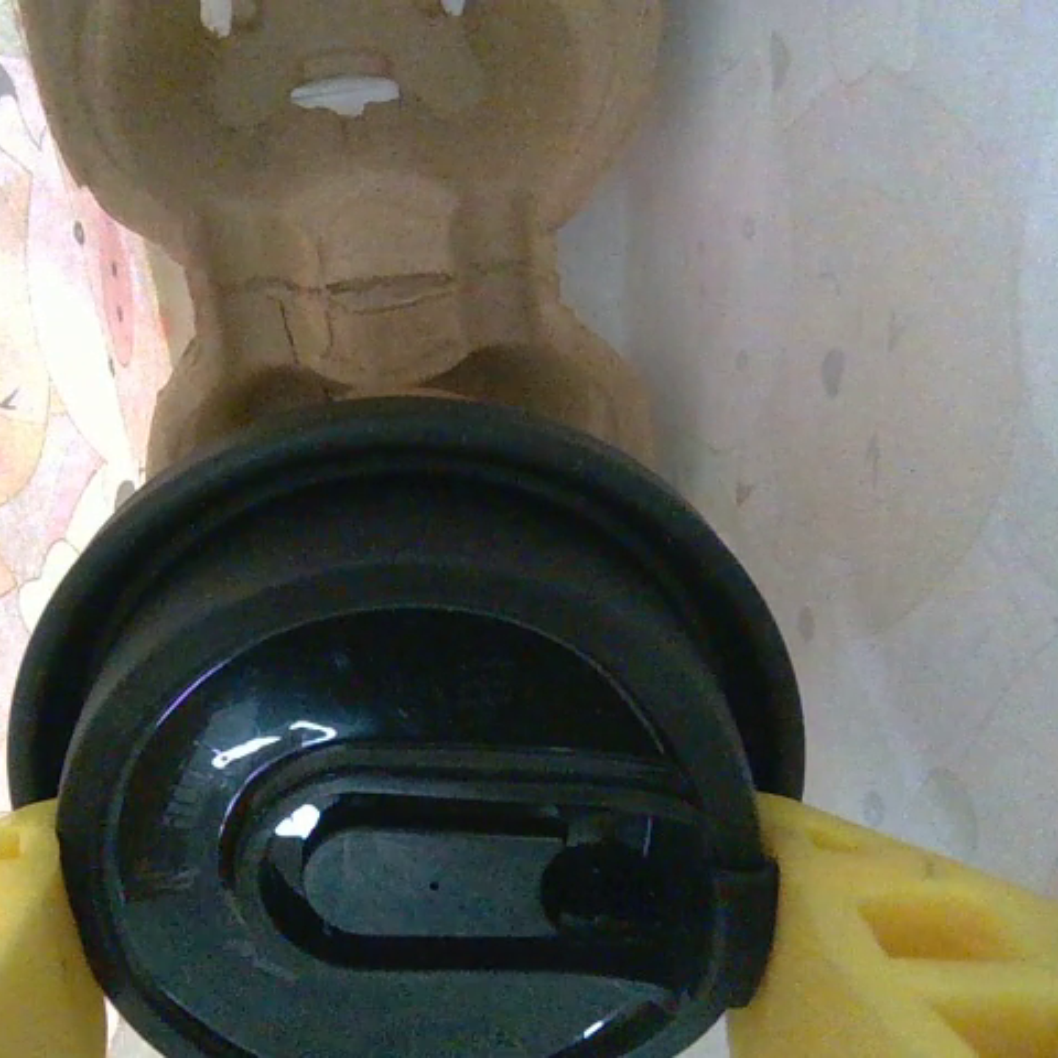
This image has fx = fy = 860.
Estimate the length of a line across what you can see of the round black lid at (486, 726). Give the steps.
True span ≈ 8.6 cm
Opposite edges: (11, 730), (798, 725)
Apparent span = √((798 − 11)² + (730 − 725)²) = 787 px
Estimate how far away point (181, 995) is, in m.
0.08
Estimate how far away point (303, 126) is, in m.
0.16
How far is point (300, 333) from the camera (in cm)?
15.7
